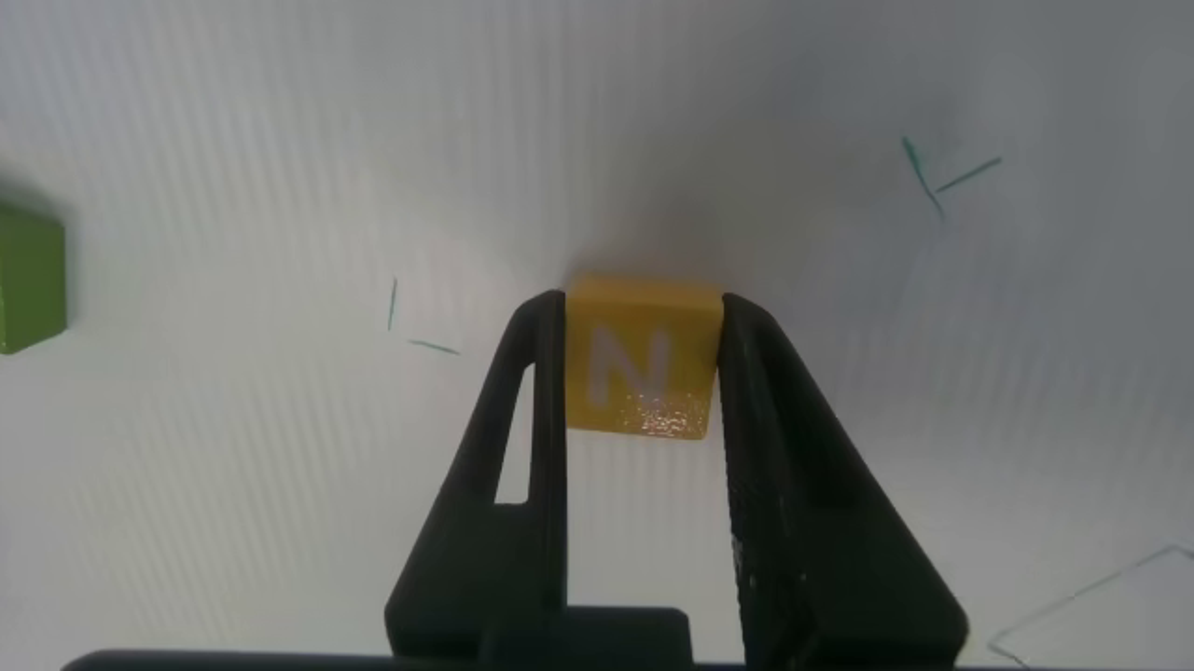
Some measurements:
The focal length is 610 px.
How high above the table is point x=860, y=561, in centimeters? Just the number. 6.6
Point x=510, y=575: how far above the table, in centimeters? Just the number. 7.1
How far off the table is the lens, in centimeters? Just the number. 12.6
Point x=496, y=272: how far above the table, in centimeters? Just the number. 0.0
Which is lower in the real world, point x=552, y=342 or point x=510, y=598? point x=552, y=342
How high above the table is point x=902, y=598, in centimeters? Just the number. 7.1
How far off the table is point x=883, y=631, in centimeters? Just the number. 7.5
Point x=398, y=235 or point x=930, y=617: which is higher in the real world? point x=930, y=617
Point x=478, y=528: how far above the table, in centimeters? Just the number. 6.5
